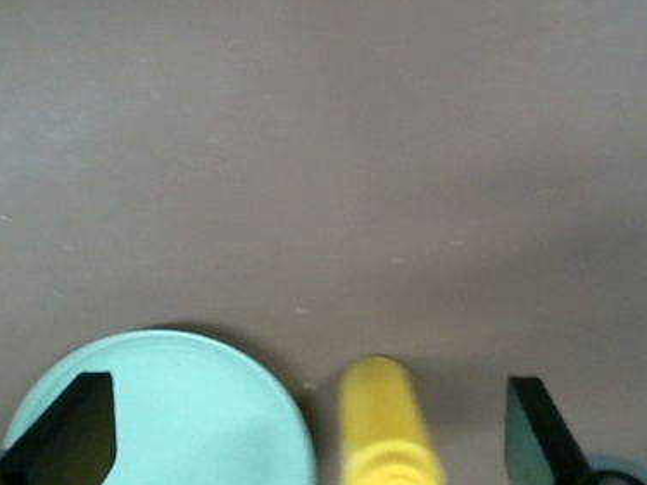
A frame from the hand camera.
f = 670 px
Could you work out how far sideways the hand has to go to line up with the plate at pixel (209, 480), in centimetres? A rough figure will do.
Estimate: 9 centimetres left.
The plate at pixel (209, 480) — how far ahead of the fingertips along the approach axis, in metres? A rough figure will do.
0.27 metres from the fingertips.
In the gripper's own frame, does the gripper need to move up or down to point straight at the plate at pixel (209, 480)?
Move the gripper down.
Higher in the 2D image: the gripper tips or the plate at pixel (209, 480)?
In the 2D image, the gripper tips appear higher than the plate at pixel (209, 480).
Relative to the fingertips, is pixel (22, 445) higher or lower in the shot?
In the shot, pixel (22, 445) appears lower than the fingertips.
